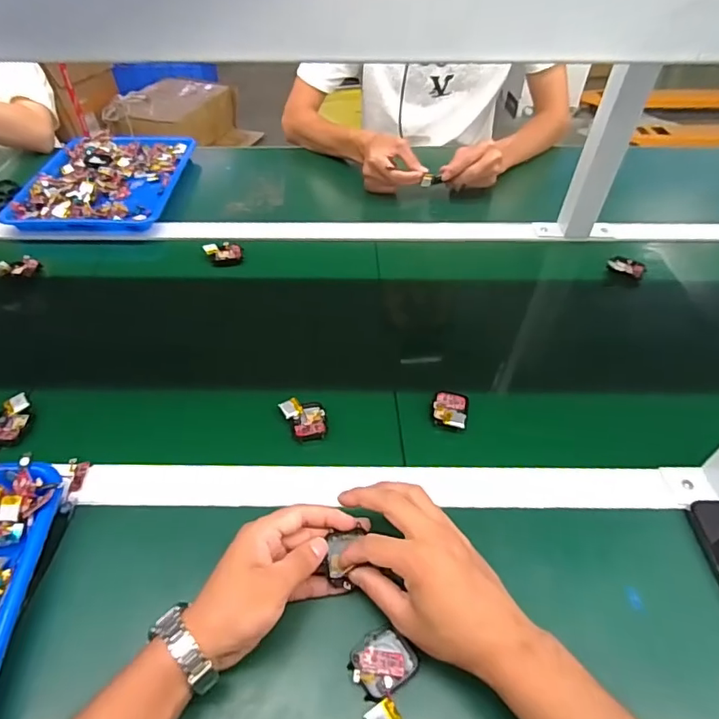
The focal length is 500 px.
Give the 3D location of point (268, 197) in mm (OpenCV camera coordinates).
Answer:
(-154, -272, 817)

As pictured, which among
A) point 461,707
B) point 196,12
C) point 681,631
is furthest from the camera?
point 681,631

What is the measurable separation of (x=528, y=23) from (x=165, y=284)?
1.183 meters

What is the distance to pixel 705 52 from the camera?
0.242m

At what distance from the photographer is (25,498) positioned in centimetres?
41.8

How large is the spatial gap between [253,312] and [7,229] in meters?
0.683

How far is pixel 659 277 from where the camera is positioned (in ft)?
2.335

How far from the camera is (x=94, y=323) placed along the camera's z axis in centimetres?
121.7

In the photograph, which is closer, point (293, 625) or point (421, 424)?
point (293, 625)

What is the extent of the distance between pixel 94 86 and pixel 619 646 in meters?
2.602

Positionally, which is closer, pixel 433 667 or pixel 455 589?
pixel 455 589

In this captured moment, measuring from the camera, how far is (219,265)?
2.328 ft

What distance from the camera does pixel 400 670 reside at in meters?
0.371

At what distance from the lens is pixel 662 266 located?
2.396ft

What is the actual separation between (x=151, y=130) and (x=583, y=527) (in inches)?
90.97

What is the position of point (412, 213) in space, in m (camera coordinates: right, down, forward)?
(0.088, -0.250, 0.846)

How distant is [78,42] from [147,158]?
754 millimetres

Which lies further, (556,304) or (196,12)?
(556,304)

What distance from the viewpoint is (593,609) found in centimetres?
42.9

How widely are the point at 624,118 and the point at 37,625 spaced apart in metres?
0.824

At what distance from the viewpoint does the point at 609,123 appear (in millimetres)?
652

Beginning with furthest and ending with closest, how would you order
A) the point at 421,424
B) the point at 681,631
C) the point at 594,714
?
the point at 421,424 > the point at 681,631 > the point at 594,714

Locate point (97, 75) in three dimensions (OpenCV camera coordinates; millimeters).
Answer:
(-1140, -1231, 2046)
